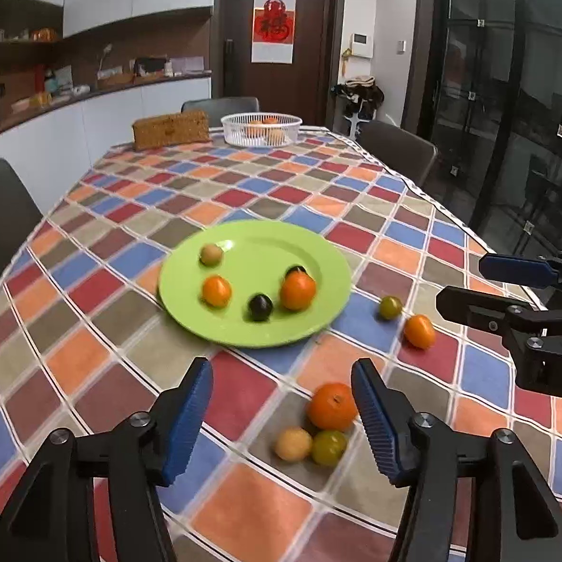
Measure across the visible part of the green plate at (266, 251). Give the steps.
Real size ≈ 22.0 cm
Opposite edges: (157, 284), (351, 284)
Apparent size = 351 - 157 = 194 px
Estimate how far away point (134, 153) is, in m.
0.798
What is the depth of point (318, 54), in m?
1.846
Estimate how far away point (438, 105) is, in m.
1.451
